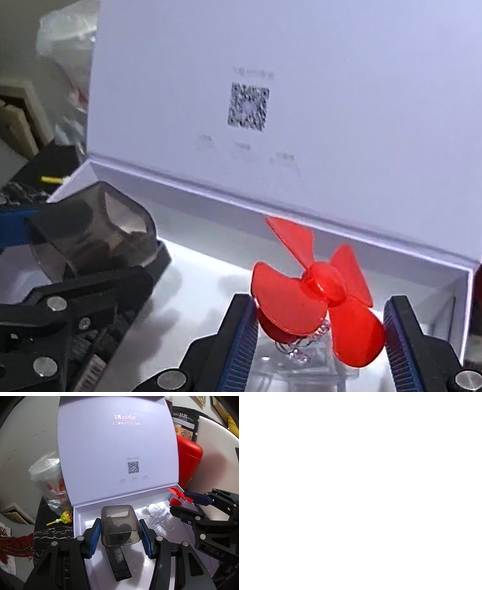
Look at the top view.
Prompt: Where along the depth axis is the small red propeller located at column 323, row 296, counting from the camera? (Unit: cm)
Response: Approximately 10.9 cm.

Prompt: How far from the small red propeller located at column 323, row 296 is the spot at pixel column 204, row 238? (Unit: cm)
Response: Approximately 11.7 cm.

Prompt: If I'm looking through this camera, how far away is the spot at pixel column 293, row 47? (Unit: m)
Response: Approximately 0.150 m.

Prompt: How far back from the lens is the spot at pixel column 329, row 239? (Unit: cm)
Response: Approximately 16.5 cm.

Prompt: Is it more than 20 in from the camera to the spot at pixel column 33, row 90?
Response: Yep.

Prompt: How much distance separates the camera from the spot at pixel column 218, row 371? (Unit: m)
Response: Approximately 0.083 m.

